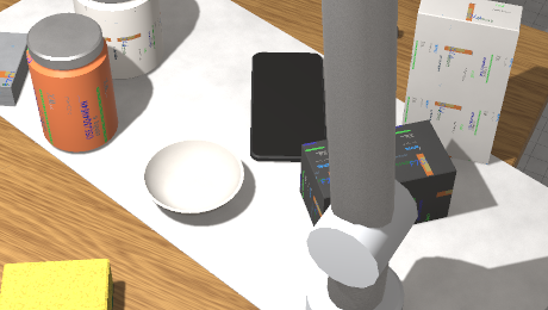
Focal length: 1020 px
Prompt: Tell me if the jar near (x=122, y=6) is nearer to the camera than 200 centimeters. Reply YES or NO.
Response: YES

Prompt: From the camera, how far is the box near (x=461, y=69) in centimetres? Reply in plain English.
Response: The camera is 94.4 centimeters from the box near (x=461, y=69).

Prompt: Report the point-to-point distance between the phone near (x=286, y=105) and the point at (x=83, y=94). I need it in centimetres. Reply in plain English.
Response: It's about 21.5 centimeters.

Prompt: What depth would a depth sensor at the camera report for the point at (x=29, y=129) in centimetres? Reply in plain English.
Response: 105.0 centimeters or so.

Prompt: Can you tell how far the phone near (x=286, y=105) is from the camera in centimetres? Reply in plain English.
Response: I'd estimate 106.7 centimeters.

